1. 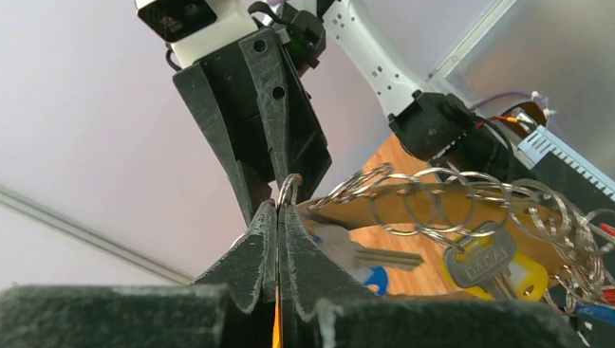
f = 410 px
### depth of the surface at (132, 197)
Approximately 97.4 cm

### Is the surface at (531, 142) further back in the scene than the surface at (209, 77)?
Yep

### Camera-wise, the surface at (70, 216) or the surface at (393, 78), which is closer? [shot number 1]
The surface at (393, 78)

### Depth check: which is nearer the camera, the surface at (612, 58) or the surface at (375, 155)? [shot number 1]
The surface at (612, 58)

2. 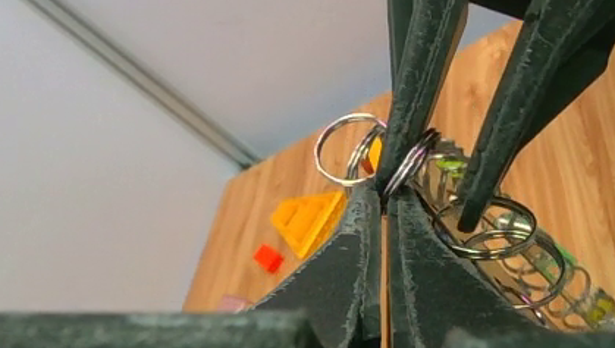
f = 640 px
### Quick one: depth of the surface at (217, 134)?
Approximately 112.0 cm

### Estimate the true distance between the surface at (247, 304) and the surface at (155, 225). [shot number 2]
Approximately 24.1 cm

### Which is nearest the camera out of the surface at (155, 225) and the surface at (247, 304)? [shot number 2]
The surface at (247, 304)

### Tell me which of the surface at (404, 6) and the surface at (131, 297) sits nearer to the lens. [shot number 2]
The surface at (404, 6)

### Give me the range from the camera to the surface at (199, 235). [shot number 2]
Approximately 104.0 cm

